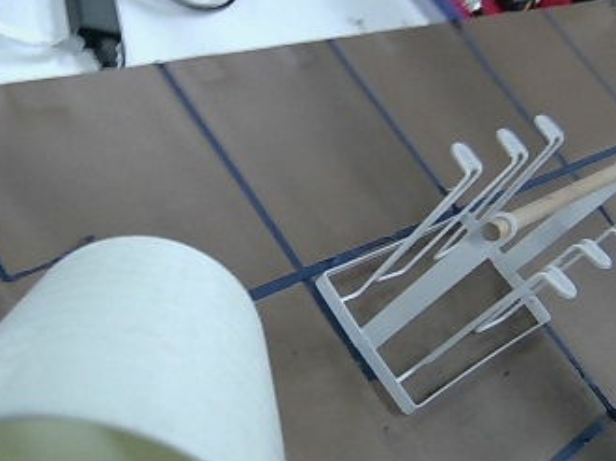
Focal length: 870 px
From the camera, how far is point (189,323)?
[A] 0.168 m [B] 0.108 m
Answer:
A
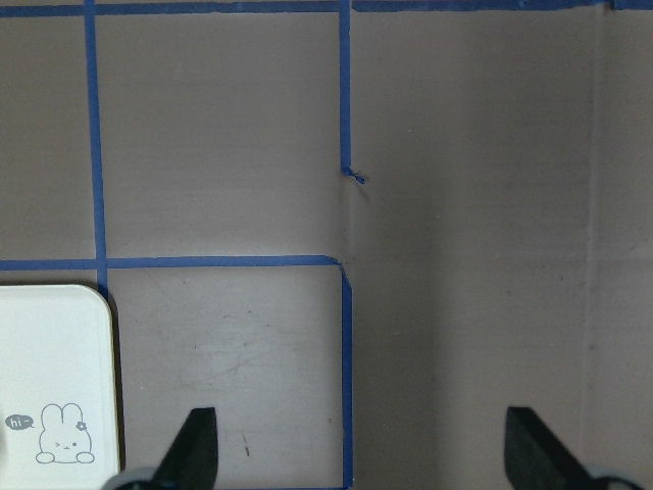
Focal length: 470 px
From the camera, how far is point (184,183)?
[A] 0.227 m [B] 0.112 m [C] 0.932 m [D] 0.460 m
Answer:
D
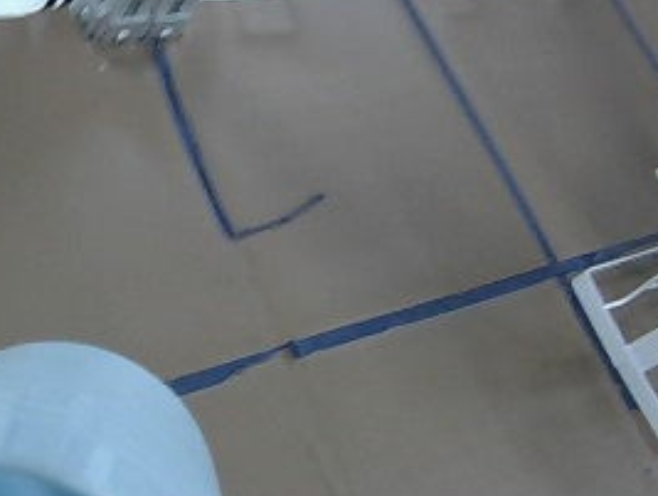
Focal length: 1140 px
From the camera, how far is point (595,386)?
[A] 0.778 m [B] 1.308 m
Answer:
A
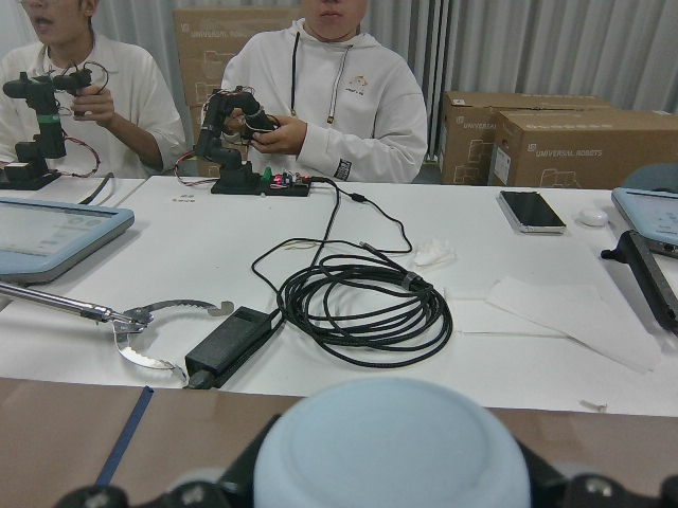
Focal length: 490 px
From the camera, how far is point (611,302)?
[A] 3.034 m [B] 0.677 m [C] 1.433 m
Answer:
B
